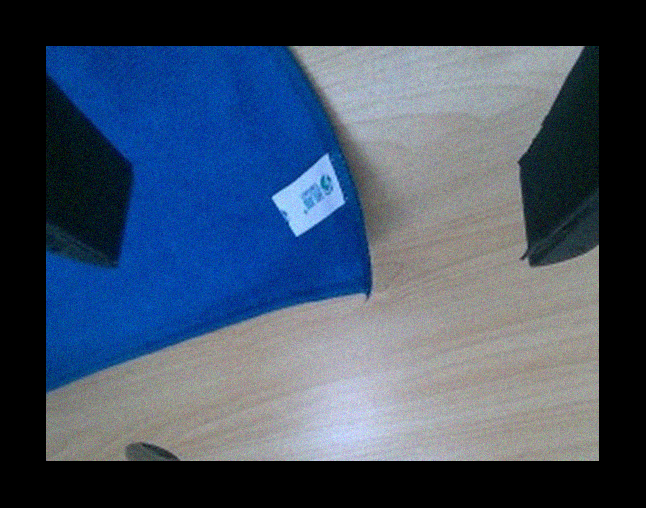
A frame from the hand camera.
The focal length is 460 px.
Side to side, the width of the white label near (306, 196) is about 2.0 centimeters.
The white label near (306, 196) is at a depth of 19.2 centimeters.
